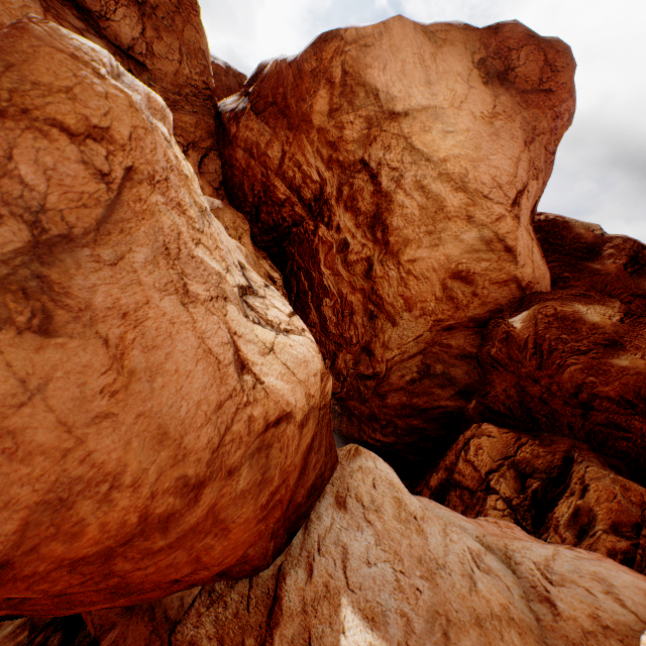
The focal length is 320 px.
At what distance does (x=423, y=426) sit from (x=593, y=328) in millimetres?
8773

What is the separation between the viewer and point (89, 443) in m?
3.64

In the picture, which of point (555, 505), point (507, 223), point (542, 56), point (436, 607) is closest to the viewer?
point (436, 607)

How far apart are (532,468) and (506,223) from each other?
1062 centimetres

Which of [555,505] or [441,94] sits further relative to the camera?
[441,94]

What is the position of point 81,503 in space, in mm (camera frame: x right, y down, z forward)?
(-2679, 1997, 3580)

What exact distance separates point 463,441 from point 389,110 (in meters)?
14.5

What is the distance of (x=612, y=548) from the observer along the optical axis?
8.63 meters

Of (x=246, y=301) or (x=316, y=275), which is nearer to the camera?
(x=246, y=301)

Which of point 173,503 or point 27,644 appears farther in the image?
point 27,644

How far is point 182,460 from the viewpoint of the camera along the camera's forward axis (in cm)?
442

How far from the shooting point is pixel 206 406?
4.91 meters

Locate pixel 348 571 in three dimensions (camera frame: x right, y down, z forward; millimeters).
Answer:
(508, 4911, 6375)

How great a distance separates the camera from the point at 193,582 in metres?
6.59

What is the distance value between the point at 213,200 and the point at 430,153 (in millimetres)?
10221

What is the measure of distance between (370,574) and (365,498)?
149cm

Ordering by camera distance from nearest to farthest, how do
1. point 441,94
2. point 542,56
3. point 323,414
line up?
point 323,414
point 441,94
point 542,56

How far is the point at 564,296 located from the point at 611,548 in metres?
10.2

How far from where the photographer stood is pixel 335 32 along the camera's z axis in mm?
13797

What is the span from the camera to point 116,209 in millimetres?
4547

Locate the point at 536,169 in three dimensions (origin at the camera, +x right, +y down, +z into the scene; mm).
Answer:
(11319, -8161, 17125)

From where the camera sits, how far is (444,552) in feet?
20.6

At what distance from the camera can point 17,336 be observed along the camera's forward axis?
3486 millimetres
